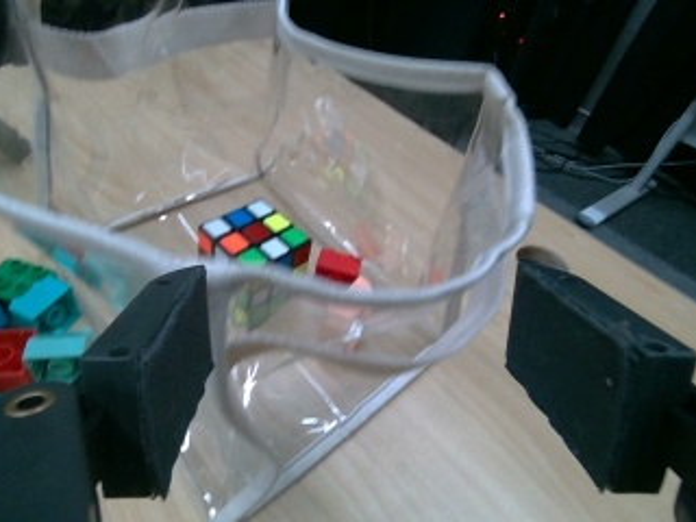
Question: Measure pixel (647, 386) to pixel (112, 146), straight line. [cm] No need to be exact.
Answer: roughly 49 centimeters

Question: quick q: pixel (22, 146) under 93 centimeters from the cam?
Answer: yes

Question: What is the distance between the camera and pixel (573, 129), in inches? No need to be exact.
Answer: roughly 85 inches

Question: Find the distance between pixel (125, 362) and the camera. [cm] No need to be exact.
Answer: roughly 6 centimeters

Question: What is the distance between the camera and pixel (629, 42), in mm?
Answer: roughly 1897 millimeters

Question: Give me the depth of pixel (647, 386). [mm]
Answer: roughly 67 millimeters

